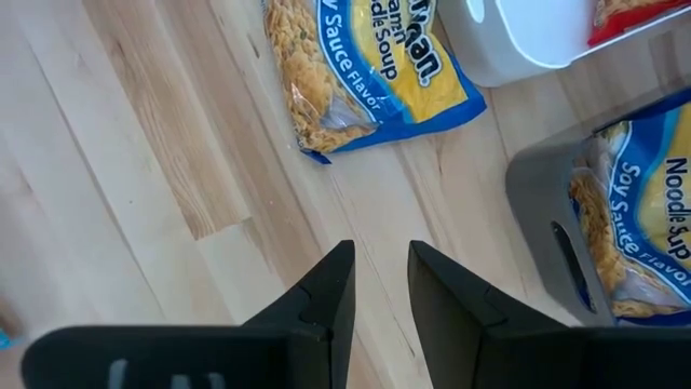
Operator check: the white bin seen at x=540, y=39 left or right of TCP?
1) left
2) right
-> 2) right
Where along the depth axis is the blue soy-sauce packet seen at x=362, y=65, counting from the camera?
1) 19.2 centimeters
2) 63.6 centimeters
3) 35.0 centimeters
4) 10.6 centimeters
-> 1) 19.2 centimeters
Please say if the grey bin seen at x=551, y=233 is on the left or right of the tool.
1) left
2) right
-> 2) right
